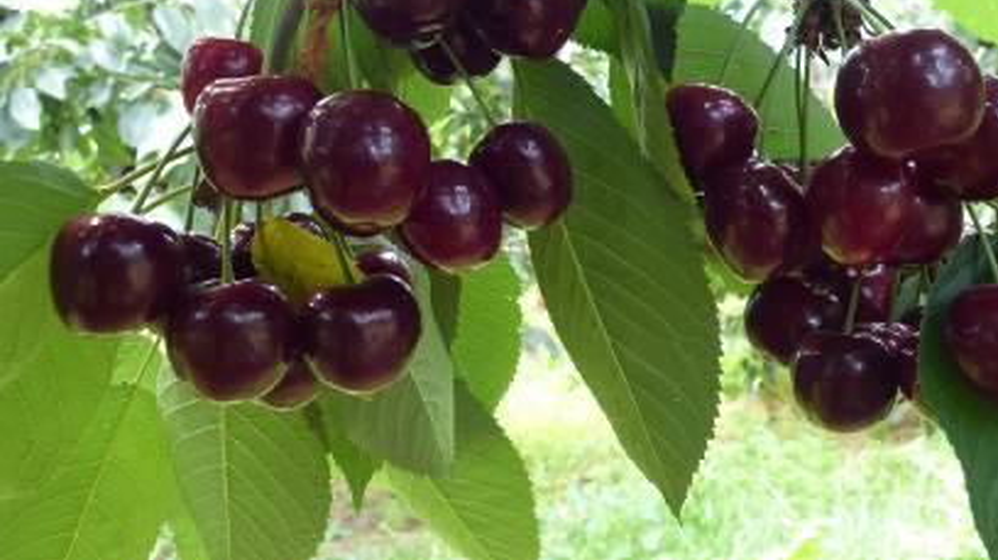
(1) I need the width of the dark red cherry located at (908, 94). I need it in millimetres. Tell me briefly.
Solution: 25 mm or so.
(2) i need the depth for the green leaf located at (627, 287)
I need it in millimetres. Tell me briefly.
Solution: Depth: 353 mm.
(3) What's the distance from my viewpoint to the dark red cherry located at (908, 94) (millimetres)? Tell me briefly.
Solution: About 327 mm.
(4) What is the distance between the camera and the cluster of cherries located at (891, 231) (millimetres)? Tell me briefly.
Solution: Maybe 335 mm.
